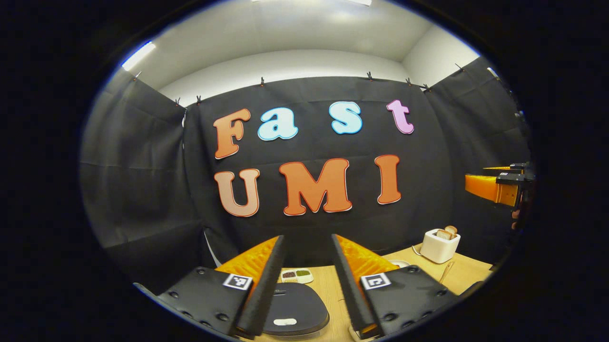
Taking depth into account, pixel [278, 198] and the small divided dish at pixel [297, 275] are 486mm apart.
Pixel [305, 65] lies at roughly 903mm from the camera.
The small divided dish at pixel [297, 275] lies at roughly 628mm from the camera.
